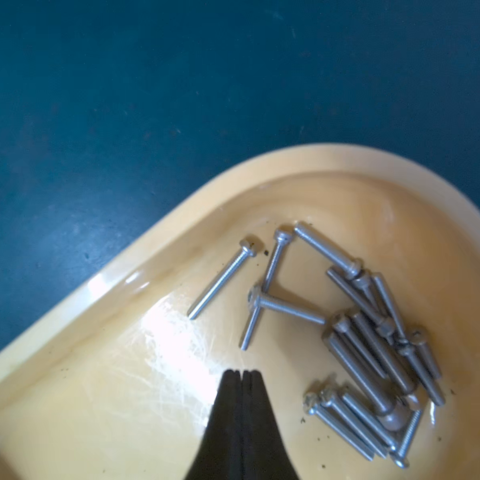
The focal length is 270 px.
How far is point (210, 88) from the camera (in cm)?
12.9
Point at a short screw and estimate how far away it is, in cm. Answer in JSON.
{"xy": [351, 265], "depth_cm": 12.7}
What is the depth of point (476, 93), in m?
0.127
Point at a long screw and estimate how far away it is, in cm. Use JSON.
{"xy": [399, 455], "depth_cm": 13.4}
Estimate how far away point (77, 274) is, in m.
0.136
